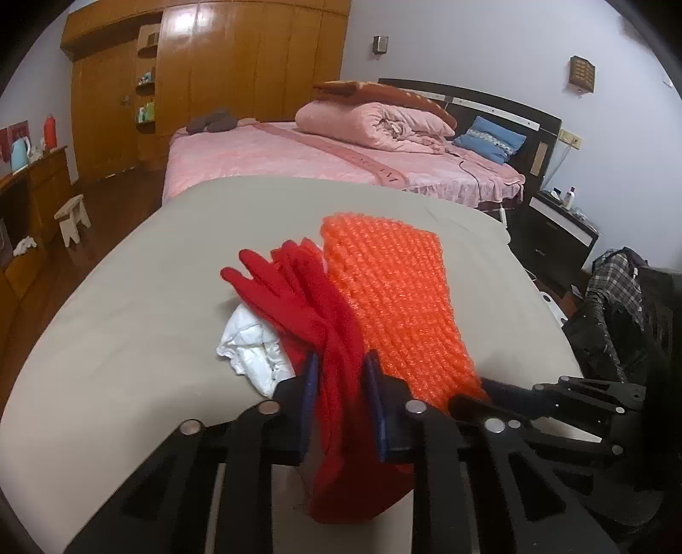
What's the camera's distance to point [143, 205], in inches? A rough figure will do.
59
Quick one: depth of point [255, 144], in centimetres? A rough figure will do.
92
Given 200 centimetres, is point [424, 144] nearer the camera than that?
Yes
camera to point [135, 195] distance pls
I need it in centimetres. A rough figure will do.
164
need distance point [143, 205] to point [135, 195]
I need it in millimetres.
349
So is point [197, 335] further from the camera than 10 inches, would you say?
No
